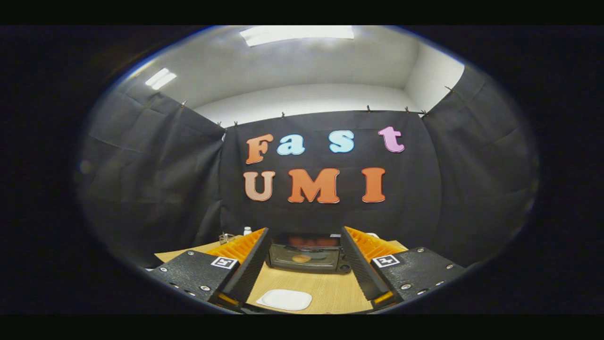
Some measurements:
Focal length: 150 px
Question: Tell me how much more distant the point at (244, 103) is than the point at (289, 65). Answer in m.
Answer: 0.484

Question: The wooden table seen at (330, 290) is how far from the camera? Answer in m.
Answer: 0.381

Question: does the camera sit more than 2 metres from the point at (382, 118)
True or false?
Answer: false

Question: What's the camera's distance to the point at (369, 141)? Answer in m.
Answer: 1.027

